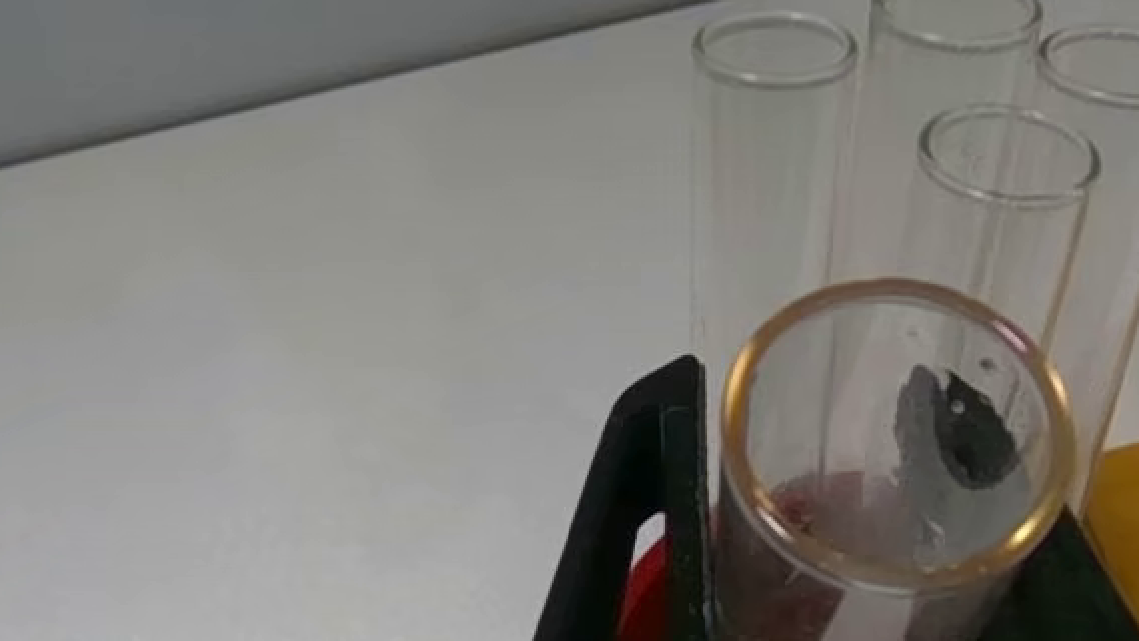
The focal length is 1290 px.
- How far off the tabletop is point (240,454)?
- 0.000 m
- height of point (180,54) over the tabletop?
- 0.022 m
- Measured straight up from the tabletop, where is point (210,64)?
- 0.017 m
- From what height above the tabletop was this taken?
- 0.274 m
